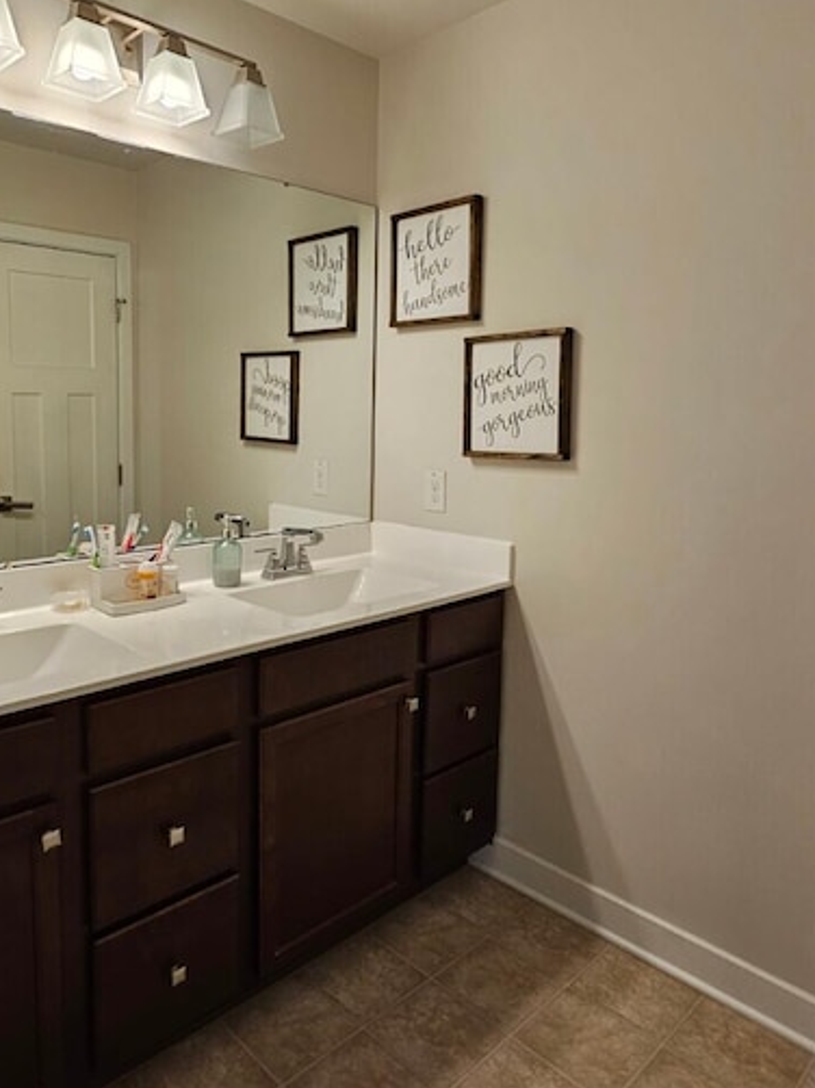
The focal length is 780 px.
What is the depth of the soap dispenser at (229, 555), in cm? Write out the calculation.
Endpoints: (231, 513), (225, 589)
True span: about 21.3 cm
Span in pixels = sqrt((231 - 225)^2 + (589 - 513)^2) = 76 px
Distance from the camera = focal length * true span / span in pixels = 780 * 21.3 / 76 = 218.6 cm
